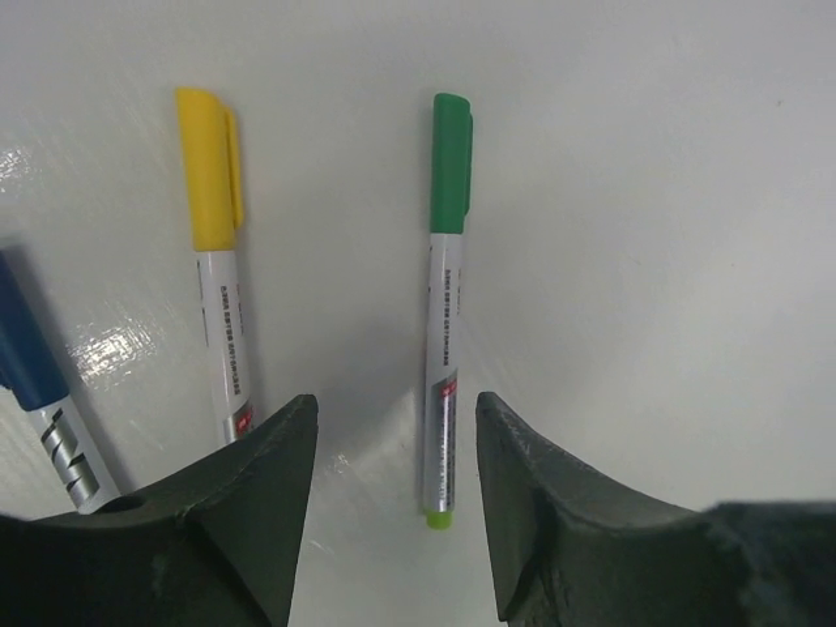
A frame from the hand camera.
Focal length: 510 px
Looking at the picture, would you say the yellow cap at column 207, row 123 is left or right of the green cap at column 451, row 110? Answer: Left.
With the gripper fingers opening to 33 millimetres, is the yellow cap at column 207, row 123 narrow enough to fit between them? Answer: Yep.
